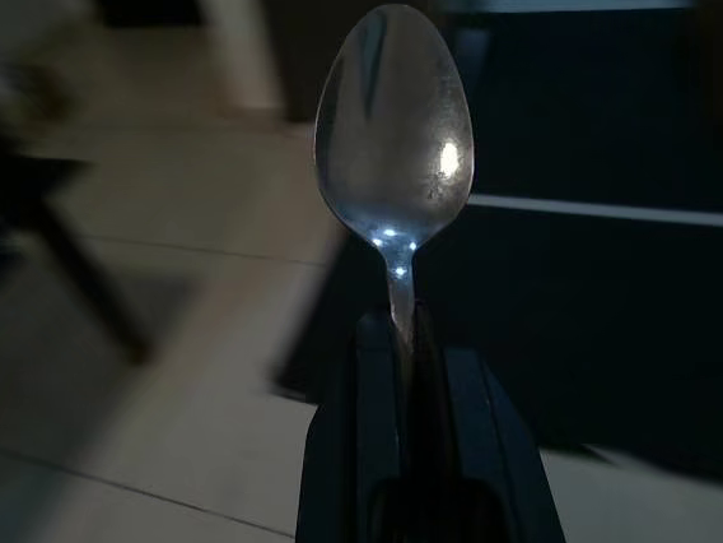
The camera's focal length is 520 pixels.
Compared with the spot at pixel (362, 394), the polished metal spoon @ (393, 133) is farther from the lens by 4.3 centimeters.
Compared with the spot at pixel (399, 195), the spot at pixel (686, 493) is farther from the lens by 69.7 centimeters.
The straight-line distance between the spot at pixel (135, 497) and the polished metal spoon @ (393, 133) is 91.1 centimeters.
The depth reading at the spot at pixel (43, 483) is 88.0 centimeters.
